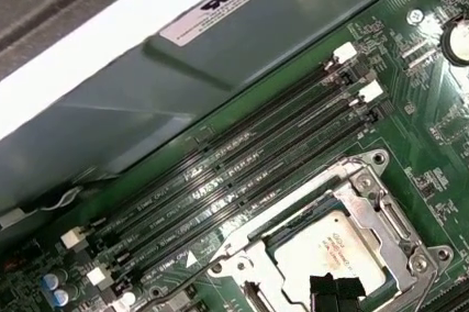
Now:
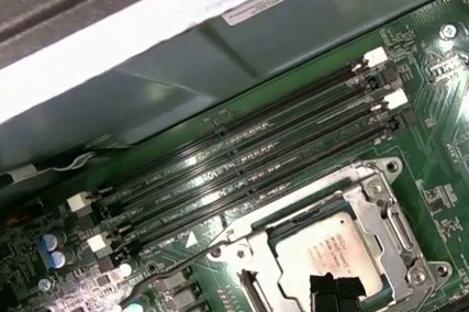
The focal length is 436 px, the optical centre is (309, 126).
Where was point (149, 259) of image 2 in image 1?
[152, 284]
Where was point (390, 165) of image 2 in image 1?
[377, 157]
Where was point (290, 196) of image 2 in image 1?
[282, 202]
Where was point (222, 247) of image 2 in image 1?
[222, 262]
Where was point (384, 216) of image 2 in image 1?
[378, 209]
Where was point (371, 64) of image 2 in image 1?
[342, 60]
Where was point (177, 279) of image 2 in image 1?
[181, 300]
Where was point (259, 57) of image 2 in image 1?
[228, 71]
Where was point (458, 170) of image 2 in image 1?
[445, 153]
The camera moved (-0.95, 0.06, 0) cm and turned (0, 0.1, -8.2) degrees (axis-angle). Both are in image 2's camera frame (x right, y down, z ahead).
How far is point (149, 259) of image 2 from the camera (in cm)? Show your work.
Same point in image 1: (152, 284)
Lens distortion: small
Corrected for the turn = (152, 284) rotated by (0, -0.1, 8.2) degrees = (130, 260)
Shift in x = 130 - 149 = -19 px
Pixels from centre = 130 - 309 = -179 px
Depth = (focal length * move right - pixels from centre * move ahead) / shift = (436 * (-0.95) - (-179) * 0) / (-19) = (-414.2 - 0) / (-19) = -414.2 / (-19) = 21.8 cm
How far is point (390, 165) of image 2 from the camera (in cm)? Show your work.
Same point in image 1: (377, 157)
Lens distortion: small
Corrected for the turn = (377, 157) rotated by (0, -0.1, 8.2) degrees = (371, 166)
Shift in x = 371 - 390 = -19 px
Pixels from centre = 371 - 309 = 62 px
Depth = (focal length * move right - pixels from centre * move ahead) / shift = (436 * (-0.95) - 62 * 0) / (-19) = (-414.2 - 0) / (-19) = -414.2 / (-19) = 21.8 cm
